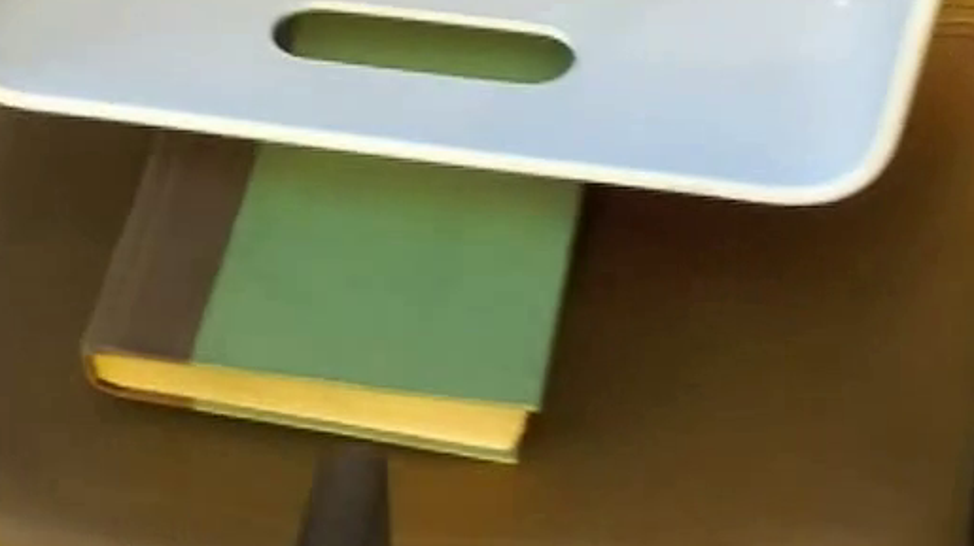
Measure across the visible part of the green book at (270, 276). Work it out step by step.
True size ≈ 14.6 cm
Edge pixels: (115, 250), (555, 325)
Apparent size = √((555 - 115)² + (325 - 250)²) = 446 px
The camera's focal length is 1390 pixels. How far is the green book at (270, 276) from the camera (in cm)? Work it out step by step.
Depth = focal length × true size / apparent size = 1390 × 14.6 / 446 = 45.5 cm
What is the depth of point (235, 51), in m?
0.449
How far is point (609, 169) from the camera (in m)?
0.409
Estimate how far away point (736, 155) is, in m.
0.411
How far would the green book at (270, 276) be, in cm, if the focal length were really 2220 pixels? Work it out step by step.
Depth = focal length × true size / apparent size = 2220 × 14.6 / 446 = 72.7 cm
